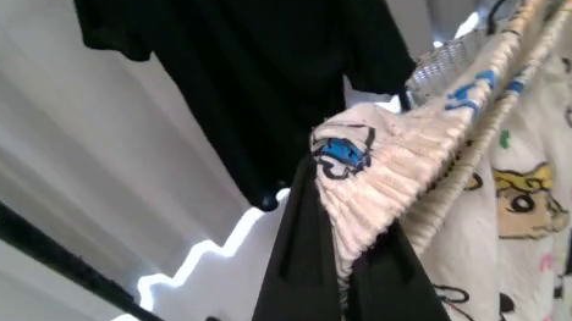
(1) How far away does the spot at (x=205, y=176) sit from the point where this was shot (meters)?
Solution: About 1.2m from the camera.
(2) How far away does the spot at (x=62, y=193) sit from the point where this was shot (meters)?
Solution: About 1.1m from the camera.
(3) How far away does the spot at (x=216, y=244) sit from the point where this was shot (meters)?
Solution: About 1.3m from the camera.
(4) How far away does the spot at (x=259, y=243) sit from the point where this was shot (meters)?
Solution: About 1.3m from the camera.
(5) How far away does the spot at (x=325, y=105) sit from the point where this was shot (meters)?
Solution: About 0.7m from the camera.
